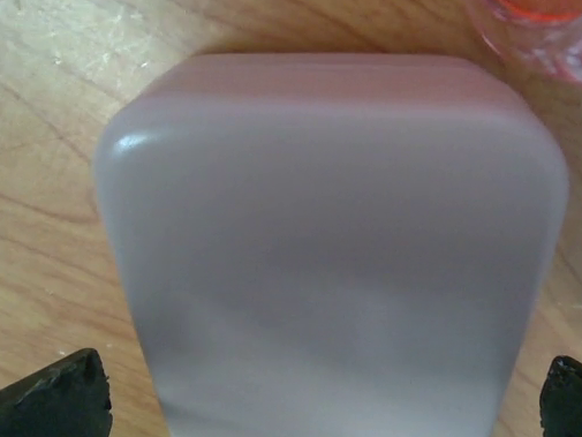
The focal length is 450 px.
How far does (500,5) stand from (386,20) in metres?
0.019

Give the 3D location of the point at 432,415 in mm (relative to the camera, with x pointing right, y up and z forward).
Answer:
(26, -37, 82)

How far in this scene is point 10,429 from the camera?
0.070 metres

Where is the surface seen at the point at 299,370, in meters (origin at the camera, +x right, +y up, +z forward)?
(0.001, -0.027, 0.080)

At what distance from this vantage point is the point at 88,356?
9.1 centimetres

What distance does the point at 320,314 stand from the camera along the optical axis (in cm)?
7.2

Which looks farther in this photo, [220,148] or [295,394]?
[295,394]

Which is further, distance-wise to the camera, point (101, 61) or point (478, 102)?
point (101, 61)

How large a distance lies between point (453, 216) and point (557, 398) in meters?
0.055

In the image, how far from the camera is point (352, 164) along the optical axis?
58 mm

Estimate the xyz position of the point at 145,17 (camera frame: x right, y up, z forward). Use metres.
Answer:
(-0.026, 0.036, 0.083)

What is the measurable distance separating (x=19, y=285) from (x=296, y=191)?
0.335ft

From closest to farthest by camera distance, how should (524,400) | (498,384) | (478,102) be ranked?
(478,102)
(498,384)
(524,400)

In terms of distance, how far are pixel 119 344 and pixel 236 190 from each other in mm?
93

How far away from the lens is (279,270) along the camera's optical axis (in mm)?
68

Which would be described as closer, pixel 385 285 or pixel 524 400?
pixel 385 285

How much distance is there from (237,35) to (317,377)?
0.207ft

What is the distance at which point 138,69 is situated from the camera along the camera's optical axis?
8.8cm

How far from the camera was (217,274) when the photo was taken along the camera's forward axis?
0.233ft

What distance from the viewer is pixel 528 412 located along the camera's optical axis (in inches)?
4.93

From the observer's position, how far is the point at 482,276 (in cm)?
6.4

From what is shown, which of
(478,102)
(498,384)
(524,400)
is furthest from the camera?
(524,400)

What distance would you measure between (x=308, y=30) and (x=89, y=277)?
8.5cm
